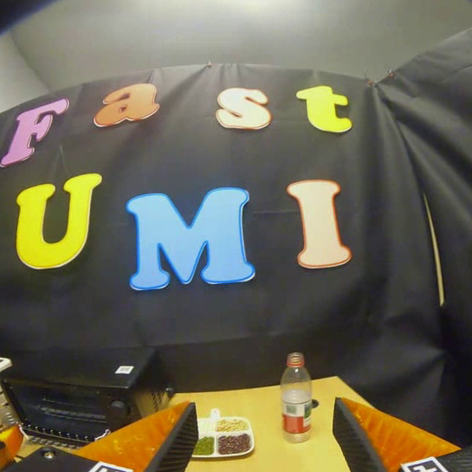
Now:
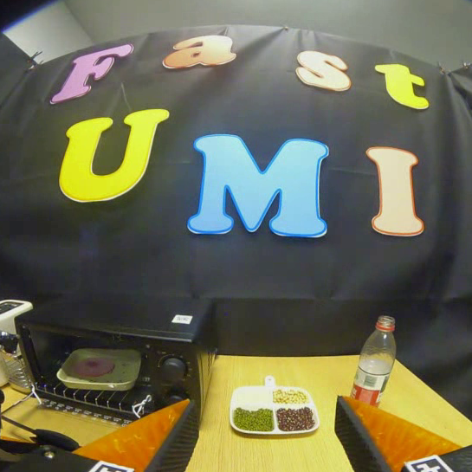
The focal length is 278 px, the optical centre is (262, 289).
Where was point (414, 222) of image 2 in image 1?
[340, 251]
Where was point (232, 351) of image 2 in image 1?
[184, 388]
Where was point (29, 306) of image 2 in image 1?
[8, 362]
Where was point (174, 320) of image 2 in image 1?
[118, 370]
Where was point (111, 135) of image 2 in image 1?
[54, 202]
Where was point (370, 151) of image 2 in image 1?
[291, 188]
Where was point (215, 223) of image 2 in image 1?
[153, 280]
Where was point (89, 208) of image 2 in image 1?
[45, 273]
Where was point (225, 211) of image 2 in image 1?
[161, 267]
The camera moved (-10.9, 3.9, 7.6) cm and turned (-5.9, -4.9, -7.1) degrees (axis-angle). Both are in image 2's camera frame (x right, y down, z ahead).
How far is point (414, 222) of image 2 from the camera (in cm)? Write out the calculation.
Match in image 1: (340, 251)
Lens distortion: too large to triangulate
Depth by eye ~ 68.0 cm
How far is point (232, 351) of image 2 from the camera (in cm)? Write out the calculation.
Match in image 1: (184, 388)
Lens distortion: too large to triangulate
Depth by eye ~ 69.7 cm
